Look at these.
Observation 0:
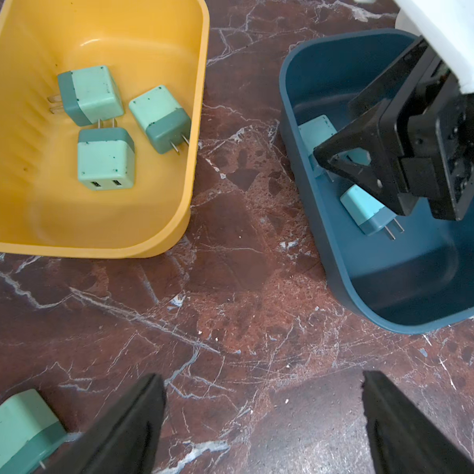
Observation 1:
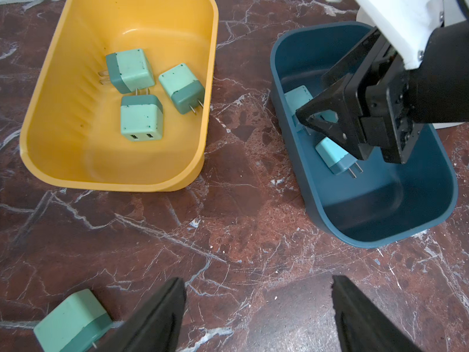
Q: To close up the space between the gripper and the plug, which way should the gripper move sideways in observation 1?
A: left
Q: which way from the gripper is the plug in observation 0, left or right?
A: left
